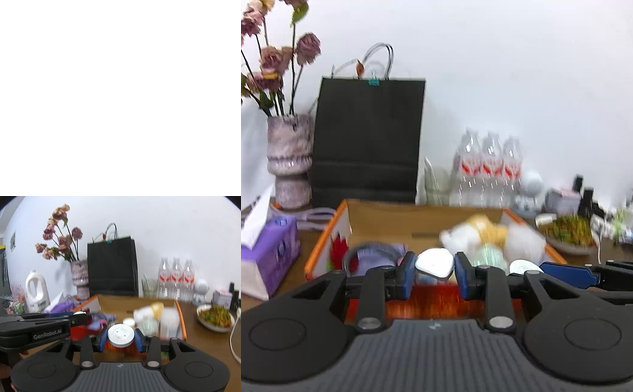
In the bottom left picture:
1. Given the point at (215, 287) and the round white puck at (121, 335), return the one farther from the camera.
the point at (215, 287)
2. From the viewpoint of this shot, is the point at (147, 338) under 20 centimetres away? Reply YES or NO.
YES
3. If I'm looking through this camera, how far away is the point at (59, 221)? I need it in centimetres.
about 60.6 centimetres
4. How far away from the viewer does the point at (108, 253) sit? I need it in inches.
about 20.1 inches
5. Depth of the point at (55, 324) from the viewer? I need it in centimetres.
about 9.2 centimetres
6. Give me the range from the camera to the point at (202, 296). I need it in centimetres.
about 46.4 centimetres
